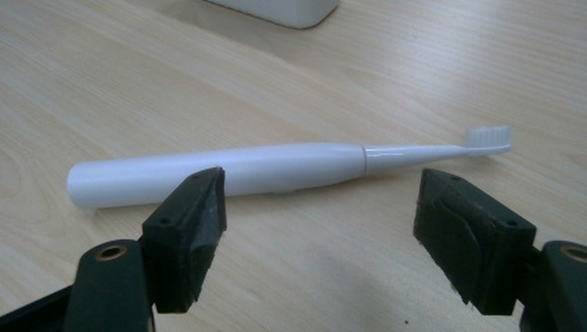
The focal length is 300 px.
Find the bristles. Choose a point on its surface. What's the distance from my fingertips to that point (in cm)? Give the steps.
Where the fingertips would meet: at (316, 183), depth ~ 11.2 cm
Bristles: at (488, 137), depth ~ 16.1 cm
Forward = object depth - fingertip depth = 16.1 - 11.2 = 4.9 cm
Right of the fingertips ~ 9.6 cm
Down from the fingertips ~ -2.2 cm
Distance = sqrt(forward**2 + right**2 + down**2) = sqrt(4.9**2 + 9.6**2 + (-2.2)**2) = 11.0 cm
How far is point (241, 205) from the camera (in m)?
0.16
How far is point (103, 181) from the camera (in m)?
0.15
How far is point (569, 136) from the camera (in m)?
0.18
